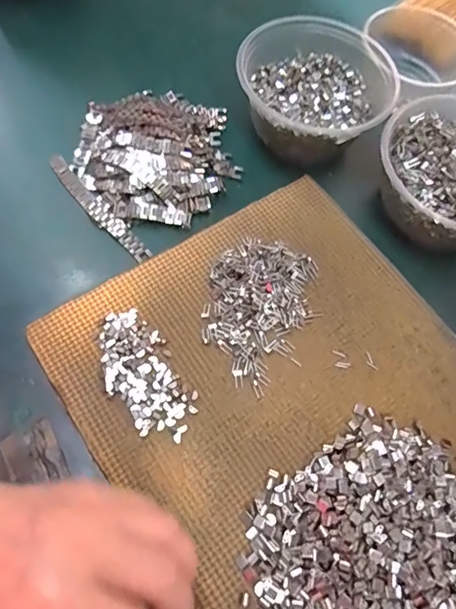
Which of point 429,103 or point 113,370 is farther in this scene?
point 429,103

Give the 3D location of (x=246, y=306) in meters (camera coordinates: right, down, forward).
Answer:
(0.014, 0.002, 0.342)

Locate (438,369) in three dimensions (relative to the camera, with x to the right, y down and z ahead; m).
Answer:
(0.157, 0.048, 0.342)

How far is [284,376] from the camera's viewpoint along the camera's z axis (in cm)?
32.8

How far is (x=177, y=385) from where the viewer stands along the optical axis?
12.37 inches

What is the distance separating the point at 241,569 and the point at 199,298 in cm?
17.9

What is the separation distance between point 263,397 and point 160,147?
0.221 m

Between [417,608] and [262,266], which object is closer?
[417,608]

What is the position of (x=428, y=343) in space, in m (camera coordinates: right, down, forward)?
(0.152, 0.030, 0.349)

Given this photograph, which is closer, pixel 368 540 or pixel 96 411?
pixel 368 540

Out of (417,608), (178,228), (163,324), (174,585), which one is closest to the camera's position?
(174,585)

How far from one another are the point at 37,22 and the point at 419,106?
1.284 feet

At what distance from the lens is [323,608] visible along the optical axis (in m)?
0.264

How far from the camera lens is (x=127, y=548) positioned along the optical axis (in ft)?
0.711

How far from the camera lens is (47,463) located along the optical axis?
29.6 cm

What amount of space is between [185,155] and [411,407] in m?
0.266

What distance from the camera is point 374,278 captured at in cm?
36.9

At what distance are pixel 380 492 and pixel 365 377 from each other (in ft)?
0.264

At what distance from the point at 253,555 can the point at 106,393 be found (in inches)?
5.36

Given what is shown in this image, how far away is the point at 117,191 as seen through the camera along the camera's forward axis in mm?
381

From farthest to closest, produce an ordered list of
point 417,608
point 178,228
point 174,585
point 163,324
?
point 178,228 > point 163,324 > point 417,608 > point 174,585

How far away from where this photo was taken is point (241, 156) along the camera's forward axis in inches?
16.67

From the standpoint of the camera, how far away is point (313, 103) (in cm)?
42.1
